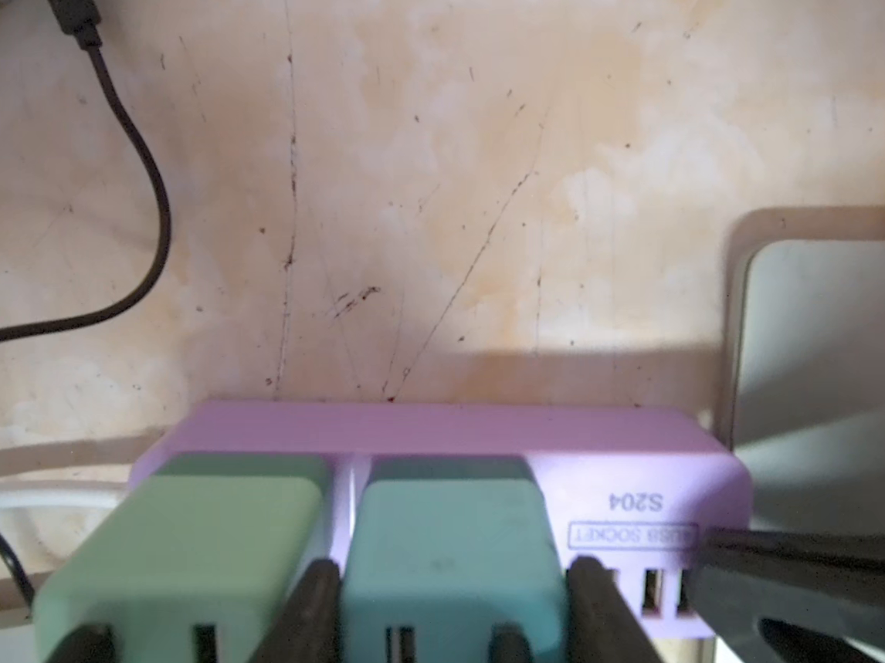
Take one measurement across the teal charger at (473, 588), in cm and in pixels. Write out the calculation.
Real size ≈ 3.7 cm
Opposite edges: (342, 588), (565, 588)
Apparent size = 565 - 342 = 223 px
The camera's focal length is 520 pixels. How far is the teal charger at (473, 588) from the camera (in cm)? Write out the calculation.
Distance from the camera = focal length × real size / apparent size = 520 × 3.7 / 223 = 8.6 cm
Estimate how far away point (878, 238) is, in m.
0.16
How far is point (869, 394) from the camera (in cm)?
14.8
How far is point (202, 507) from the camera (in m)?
0.11
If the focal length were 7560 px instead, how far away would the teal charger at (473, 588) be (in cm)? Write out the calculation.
Distance from the camera = focal length × real size / apparent size = 7560 × 3.7 / 223 = 125.4 cm
